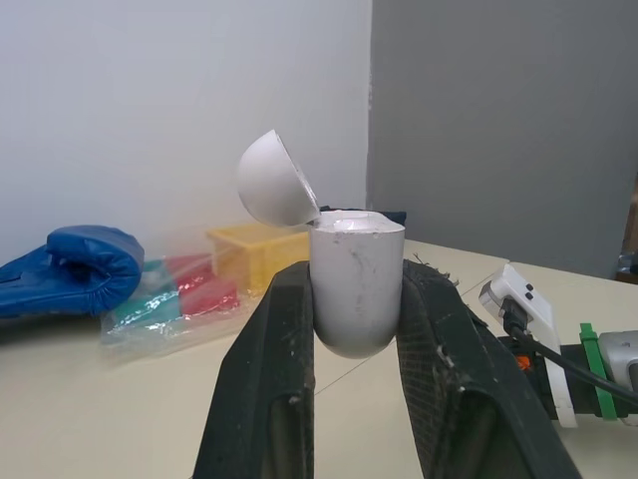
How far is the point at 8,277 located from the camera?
1.392ft

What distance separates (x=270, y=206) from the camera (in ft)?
0.28

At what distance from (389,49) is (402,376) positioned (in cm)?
93.9

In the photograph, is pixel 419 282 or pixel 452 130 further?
pixel 452 130

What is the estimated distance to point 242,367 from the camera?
0.06 m

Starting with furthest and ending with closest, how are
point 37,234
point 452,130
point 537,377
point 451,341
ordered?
1. point 452,130
2. point 37,234
3. point 537,377
4. point 451,341

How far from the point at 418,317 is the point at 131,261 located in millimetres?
439

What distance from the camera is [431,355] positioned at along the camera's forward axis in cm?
6.5

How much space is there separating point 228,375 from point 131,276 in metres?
0.43

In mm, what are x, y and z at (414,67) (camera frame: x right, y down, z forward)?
(209, -381, 857)

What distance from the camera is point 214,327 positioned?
0.44m

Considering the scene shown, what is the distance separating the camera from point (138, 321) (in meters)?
0.43

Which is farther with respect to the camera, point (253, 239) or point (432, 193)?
point (432, 193)

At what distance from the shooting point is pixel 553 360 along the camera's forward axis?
239 millimetres

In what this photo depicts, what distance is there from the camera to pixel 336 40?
2.751 feet

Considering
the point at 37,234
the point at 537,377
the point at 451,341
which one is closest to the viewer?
the point at 451,341

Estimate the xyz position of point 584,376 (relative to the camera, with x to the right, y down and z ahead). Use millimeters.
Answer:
(158, 82, 229)

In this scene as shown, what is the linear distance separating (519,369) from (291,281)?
46 millimetres

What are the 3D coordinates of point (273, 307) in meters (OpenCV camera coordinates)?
(-0.009, 0.013, 0.074)

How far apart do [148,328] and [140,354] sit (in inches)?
1.32

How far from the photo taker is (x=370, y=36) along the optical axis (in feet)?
3.00

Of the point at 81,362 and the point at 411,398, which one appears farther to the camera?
the point at 81,362

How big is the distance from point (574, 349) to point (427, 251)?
511 millimetres
